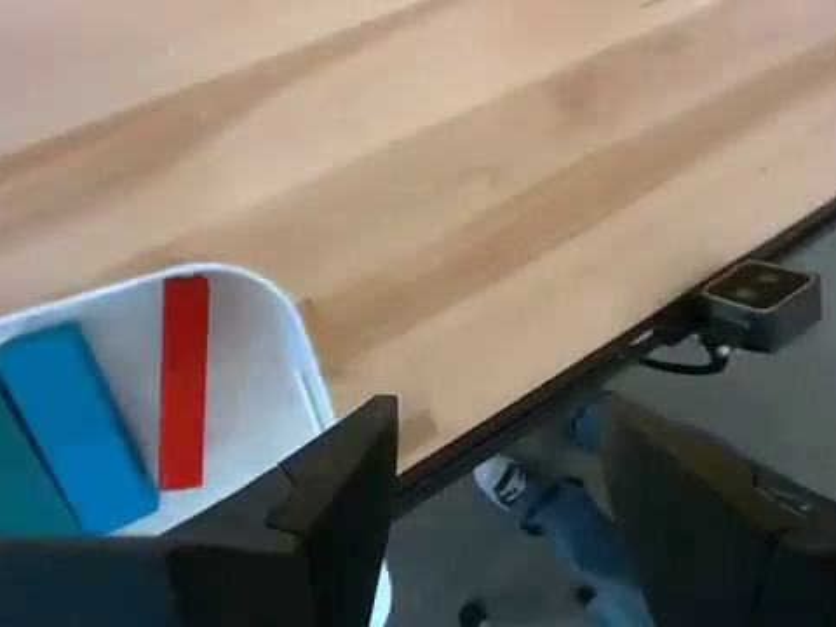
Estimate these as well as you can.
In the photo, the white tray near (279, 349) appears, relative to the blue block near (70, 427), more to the right.
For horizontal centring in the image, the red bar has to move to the right.
